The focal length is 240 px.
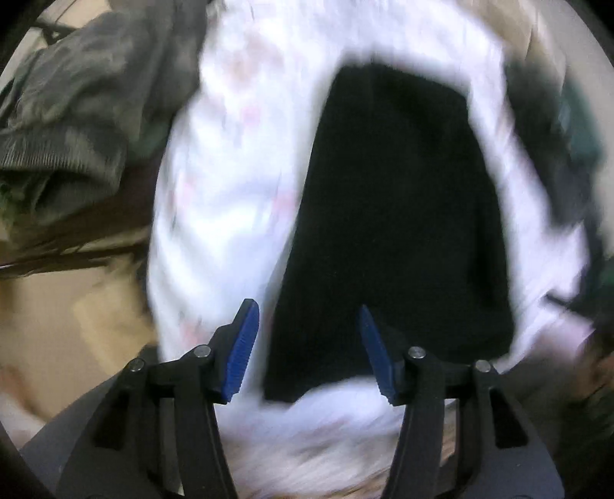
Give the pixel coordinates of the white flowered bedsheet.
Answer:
[226,200]

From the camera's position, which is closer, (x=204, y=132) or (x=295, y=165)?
(x=204, y=132)

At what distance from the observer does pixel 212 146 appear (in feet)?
0.54

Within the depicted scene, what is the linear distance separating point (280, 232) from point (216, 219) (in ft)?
0.17

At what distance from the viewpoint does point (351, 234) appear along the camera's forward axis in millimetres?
181

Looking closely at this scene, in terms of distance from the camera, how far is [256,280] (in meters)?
0.18

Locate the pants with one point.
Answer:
(395,230)

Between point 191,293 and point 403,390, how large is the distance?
0.15m

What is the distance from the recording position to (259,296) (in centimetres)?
17.8

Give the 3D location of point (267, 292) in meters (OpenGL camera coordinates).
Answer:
(-0.031, -0.036, -0.181)

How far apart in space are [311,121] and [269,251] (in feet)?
0.41

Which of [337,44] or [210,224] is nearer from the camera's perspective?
[210,224]

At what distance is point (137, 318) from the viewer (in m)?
0.43

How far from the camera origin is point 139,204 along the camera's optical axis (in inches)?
7.12

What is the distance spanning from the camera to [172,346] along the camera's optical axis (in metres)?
0.15

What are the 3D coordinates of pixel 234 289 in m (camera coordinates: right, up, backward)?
(-0.055, -0.033, -0.172)

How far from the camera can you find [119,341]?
0.42 m

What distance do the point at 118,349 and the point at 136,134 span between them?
0.57 m
